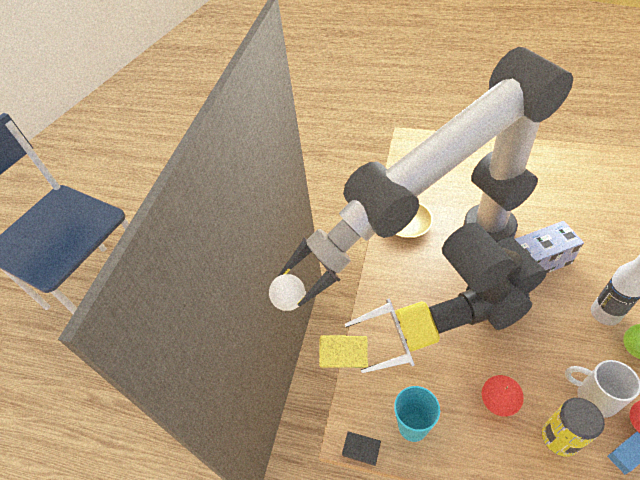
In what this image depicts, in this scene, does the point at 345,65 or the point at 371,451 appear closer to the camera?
the point at 371,451

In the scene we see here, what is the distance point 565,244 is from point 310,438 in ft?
3.964

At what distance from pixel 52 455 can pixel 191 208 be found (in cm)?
150.5

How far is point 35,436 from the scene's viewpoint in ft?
6.218

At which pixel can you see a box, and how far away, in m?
(552, 246), 1.030 m

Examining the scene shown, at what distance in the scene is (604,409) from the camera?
85.6cm

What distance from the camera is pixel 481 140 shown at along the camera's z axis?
819mm

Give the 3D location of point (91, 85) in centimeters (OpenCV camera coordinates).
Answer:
(-161.8, -109.4, 336.0)

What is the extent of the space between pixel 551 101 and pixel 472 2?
3.354 metres

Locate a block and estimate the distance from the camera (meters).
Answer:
(627, 454), 0.820 meters

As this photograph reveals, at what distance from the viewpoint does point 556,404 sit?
2.969 ft

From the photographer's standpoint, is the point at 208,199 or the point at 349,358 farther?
the point at 208,199

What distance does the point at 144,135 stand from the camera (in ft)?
9.904

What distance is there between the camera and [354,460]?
876 mm

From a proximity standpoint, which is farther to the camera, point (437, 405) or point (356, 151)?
point (356, 151)

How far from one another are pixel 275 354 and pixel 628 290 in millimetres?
1099

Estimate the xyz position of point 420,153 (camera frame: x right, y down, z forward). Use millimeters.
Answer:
(173, -149, 816)

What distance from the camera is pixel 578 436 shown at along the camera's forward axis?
760mm

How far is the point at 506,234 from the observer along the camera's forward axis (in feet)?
3.660
